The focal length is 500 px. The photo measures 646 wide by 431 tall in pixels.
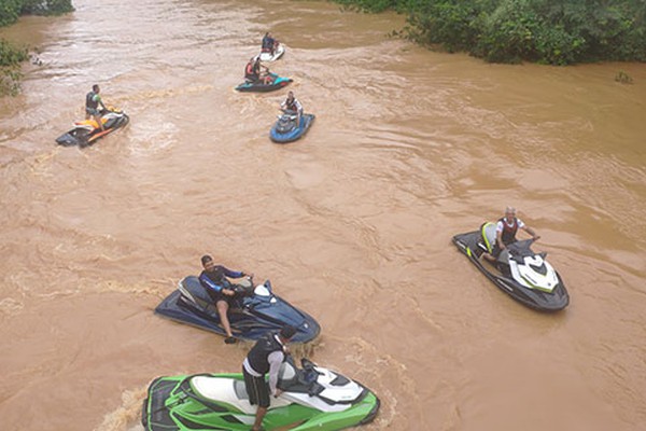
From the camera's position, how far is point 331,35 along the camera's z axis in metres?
24.3

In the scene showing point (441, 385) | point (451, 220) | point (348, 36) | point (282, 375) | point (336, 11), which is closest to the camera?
point (282, 375)

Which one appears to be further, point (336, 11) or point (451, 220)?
point (336, 11)

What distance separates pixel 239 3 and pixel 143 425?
103 ft

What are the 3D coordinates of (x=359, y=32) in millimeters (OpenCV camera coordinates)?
(1776, -8986, 24562)

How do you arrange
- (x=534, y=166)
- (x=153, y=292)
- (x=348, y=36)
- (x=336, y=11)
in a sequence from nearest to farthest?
(x=153, y=292)
(x=534, y=166)
(x=348, y=36)
(x=336, y=11)

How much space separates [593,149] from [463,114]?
377 cm

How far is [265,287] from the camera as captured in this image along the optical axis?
778 centimetres

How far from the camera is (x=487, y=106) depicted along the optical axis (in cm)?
1574

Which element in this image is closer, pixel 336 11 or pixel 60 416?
pixel 60 416

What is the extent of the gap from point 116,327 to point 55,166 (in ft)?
22.5

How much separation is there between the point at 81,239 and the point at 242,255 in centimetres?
345

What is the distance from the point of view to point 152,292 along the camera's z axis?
8.81 metres

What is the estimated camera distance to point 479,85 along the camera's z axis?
17.5m

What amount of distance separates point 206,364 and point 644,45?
67.5ft

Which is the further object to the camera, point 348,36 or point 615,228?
point 348,36

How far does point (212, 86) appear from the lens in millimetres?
18109

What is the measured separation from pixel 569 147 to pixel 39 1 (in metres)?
31.3

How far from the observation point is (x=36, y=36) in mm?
26188

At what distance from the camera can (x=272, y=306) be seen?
747cm

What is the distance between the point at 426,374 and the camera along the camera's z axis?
7.14m

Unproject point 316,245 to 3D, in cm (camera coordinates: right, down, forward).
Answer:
(-14, 59, 999)

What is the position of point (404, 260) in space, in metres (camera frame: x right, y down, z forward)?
(1.55, 0.85, 9.48)
